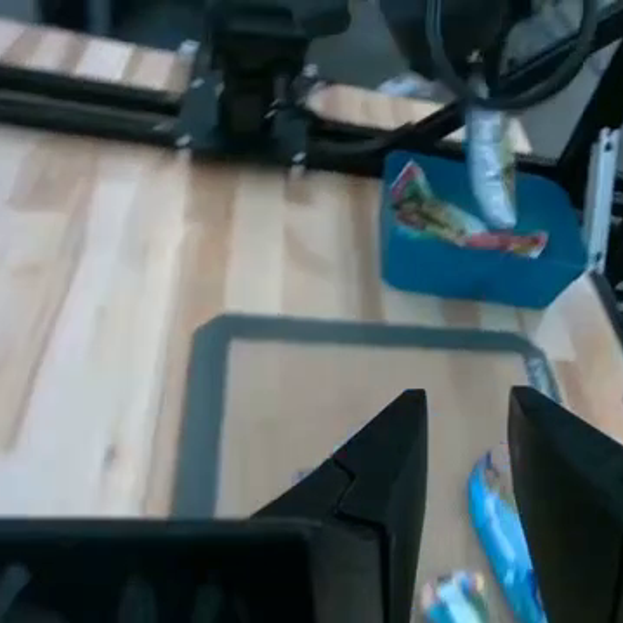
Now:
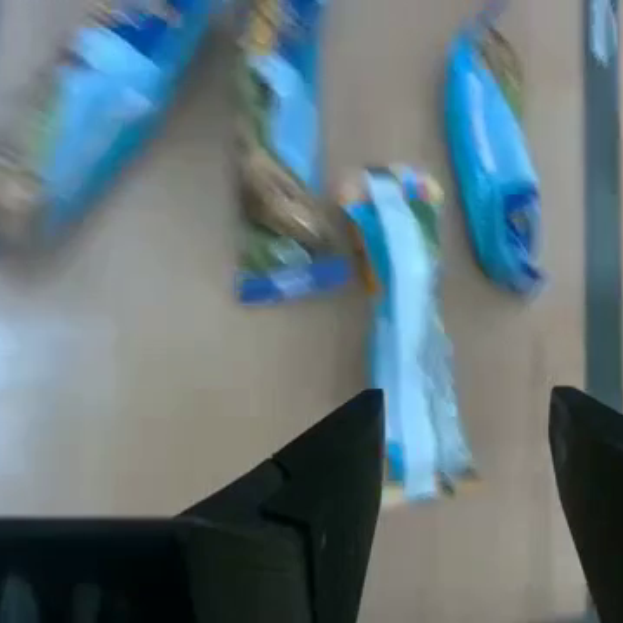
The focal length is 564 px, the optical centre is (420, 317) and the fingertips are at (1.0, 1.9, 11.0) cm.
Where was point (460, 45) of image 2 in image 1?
[473, 478]
